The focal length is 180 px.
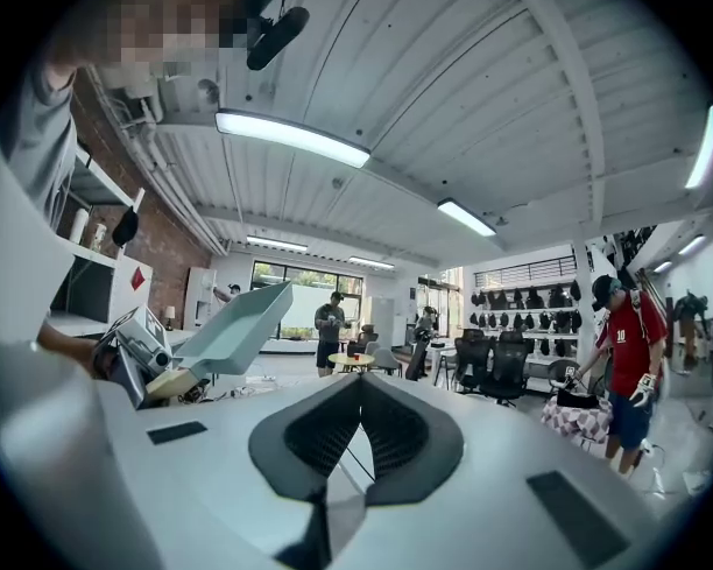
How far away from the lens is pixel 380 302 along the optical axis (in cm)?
551.8

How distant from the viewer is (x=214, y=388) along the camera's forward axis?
2.000 metres

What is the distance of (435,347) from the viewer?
2915 mm

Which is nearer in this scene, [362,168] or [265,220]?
[362,168]

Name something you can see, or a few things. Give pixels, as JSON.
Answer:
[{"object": "pan", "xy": [232, 329]}]

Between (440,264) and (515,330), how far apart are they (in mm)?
2652

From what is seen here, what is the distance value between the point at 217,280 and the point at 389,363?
4.831 metres

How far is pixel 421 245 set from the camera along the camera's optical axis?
12.470ft

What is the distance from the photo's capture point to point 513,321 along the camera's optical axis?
95.67 inches

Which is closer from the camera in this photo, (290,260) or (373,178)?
(373,178)

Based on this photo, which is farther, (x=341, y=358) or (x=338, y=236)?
(x=338, y=236)

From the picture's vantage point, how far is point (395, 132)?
131.8cm

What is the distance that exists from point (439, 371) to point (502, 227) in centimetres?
291.2

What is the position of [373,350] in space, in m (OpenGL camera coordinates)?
(0.295, -1.152, -2.993)

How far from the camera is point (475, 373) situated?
1.979 meters

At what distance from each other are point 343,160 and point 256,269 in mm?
4427

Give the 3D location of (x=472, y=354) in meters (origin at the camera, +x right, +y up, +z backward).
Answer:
(1.609, -0.972, -2.089)

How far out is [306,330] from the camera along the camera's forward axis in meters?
5.157
